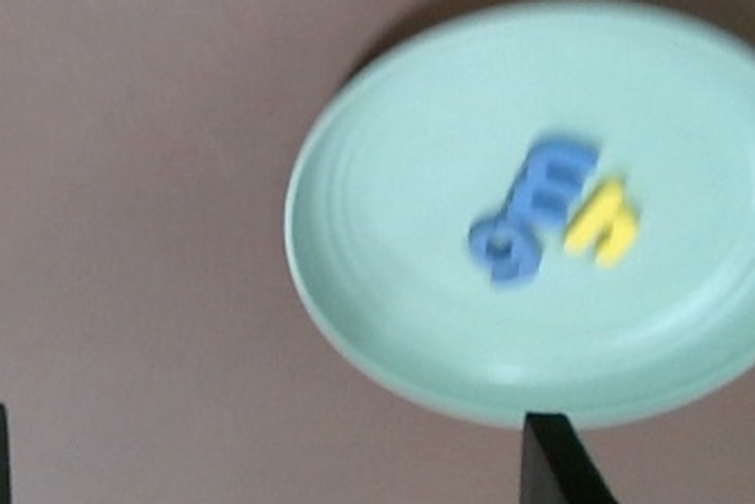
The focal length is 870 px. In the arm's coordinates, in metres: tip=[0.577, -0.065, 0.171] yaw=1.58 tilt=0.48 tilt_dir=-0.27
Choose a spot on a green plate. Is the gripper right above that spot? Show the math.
Green plate: pixel (713, 149)
Going straight down, the gripper lands at: (362, 38)
Error right in the image ≈ 0.130 m
Error up in the image ≈ -0.037 m
Image right, in the arm's axes = (cos(yaw), sin(yaw)) = (cos(1.58), sin(1.58)) = (-0.009, 1.000)
Image up, in the arm's axes = (-sin(yaw), cos(yaw)) = (-1.000, -0.009)
Move = error right × image right + error up × image up = 0.130 × (-0.009, 1.000) + (-0.037) × (-1.000, -0.009) = (0.036, 0.130) m
Goal = tip + move = (0.577, -0.065) + (0.036, 0.130) = (0.613, 0.065) m
Length of the move = √(0.036² + 0.130²) = 0.135 m
Lined up (within 0.02 m)? 0.135 ≥ 0.02, so no
